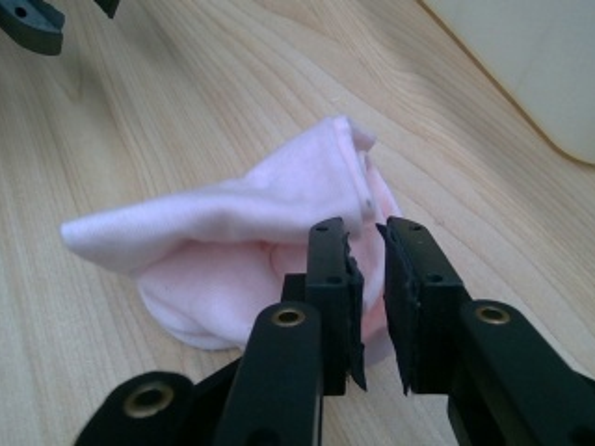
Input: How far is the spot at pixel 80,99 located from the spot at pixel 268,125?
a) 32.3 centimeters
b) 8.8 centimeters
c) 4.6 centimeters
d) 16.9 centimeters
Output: b
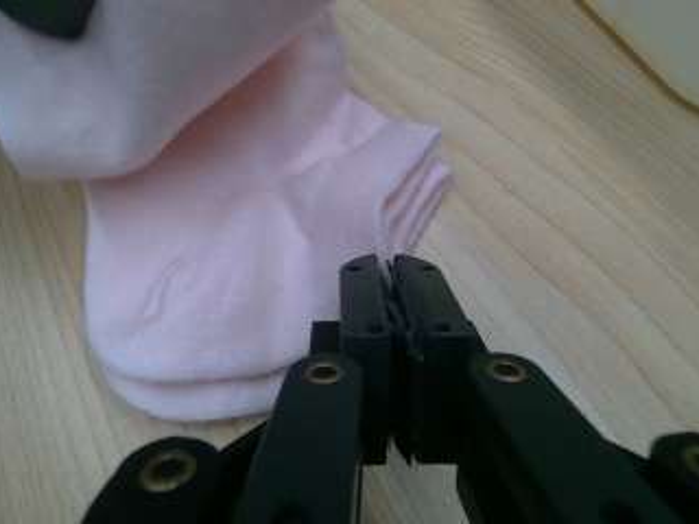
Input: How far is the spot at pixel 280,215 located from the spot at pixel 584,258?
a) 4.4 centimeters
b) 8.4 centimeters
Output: b
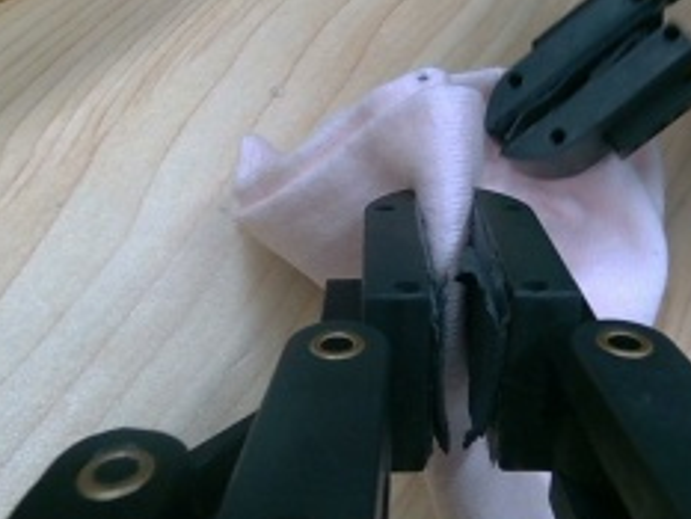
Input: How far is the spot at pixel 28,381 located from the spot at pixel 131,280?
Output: 2.8 centimeters
